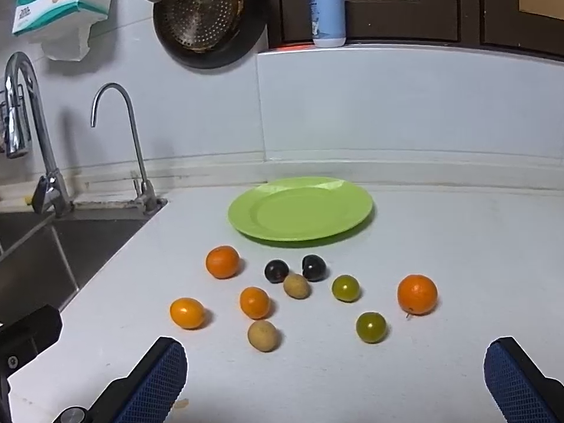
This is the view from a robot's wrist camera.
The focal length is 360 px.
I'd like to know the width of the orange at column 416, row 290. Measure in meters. Probably around 0.039 meters.
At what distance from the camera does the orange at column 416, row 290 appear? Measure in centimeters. Its depth is about 33.6 centimeters.
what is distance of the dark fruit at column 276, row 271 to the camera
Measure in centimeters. Its depth is about 39.7 centimeters.
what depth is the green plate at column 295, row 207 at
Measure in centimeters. Estimated at 56.7 centimeters.
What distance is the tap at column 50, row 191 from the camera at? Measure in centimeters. 60.8 centimeters.
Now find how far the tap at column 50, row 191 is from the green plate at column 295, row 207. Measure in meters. It comes to 0.560 meters.
